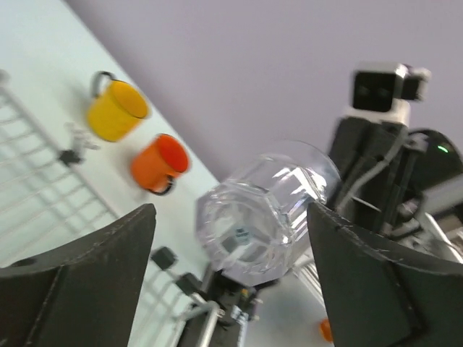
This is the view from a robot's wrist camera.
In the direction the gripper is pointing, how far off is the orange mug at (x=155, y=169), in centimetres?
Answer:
25.7
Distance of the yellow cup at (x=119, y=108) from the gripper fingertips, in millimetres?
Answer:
415
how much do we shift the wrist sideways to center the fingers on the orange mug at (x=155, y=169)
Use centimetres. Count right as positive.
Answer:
-14.2
